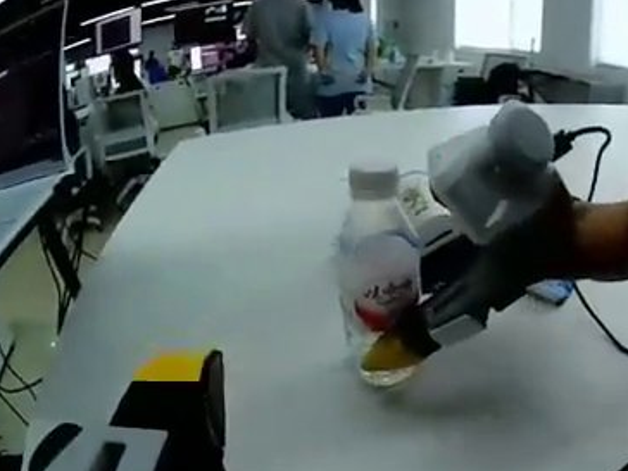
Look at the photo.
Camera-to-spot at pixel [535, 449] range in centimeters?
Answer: Looks like 19.5 cm.
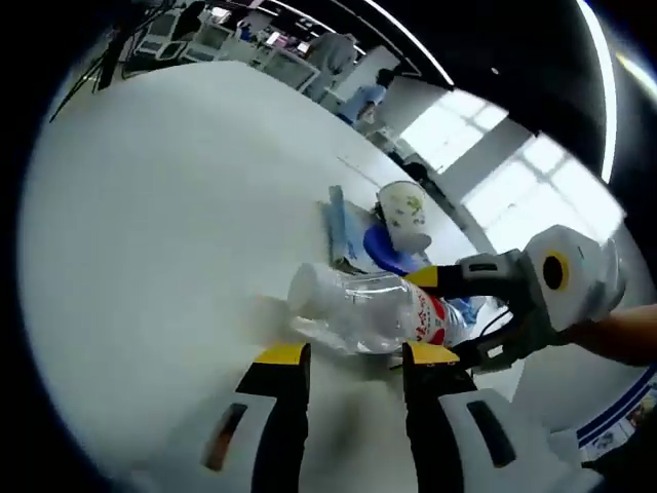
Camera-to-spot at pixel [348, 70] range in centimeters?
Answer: Looks like 393.7 cm.
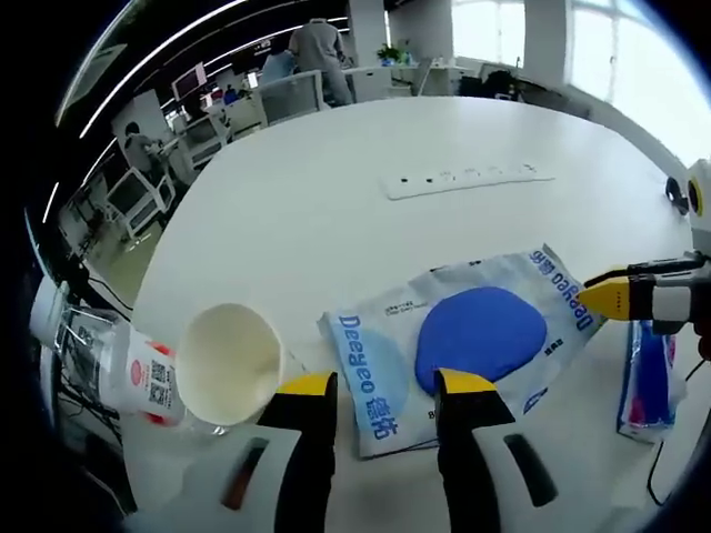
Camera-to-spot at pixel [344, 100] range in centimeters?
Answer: Looks like 189.4 cm.
